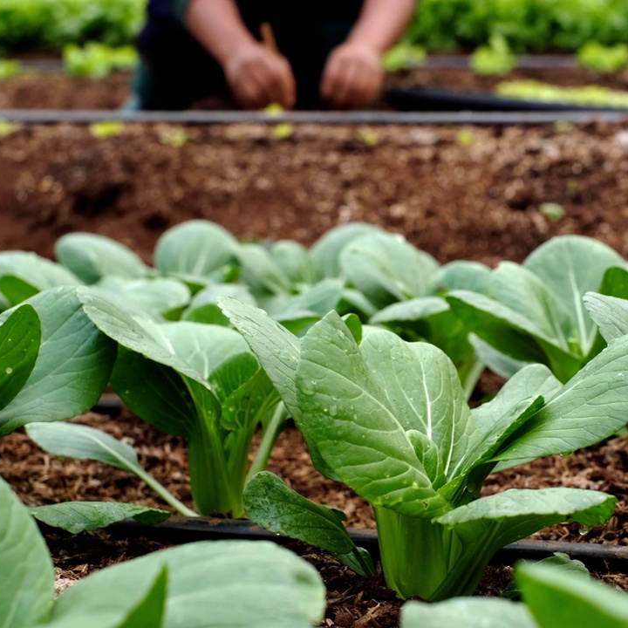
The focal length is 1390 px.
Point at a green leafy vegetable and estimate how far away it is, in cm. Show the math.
Position in the image: (442, 440)
Edge pixels: (288, 406), (613, 501)
Span in pixels = √((613 - 288)² + (501 - 406)²) = 339 px
Physical span ≈ 17.0 cm
Distance = focal length × physical span / span in pixels = 1390 × 17.0 / 339 = 69.7 cm
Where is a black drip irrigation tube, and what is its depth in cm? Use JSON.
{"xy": [503, 556], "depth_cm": 77.1}
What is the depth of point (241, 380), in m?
0.815
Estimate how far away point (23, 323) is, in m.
0.713
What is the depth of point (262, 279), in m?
1.091
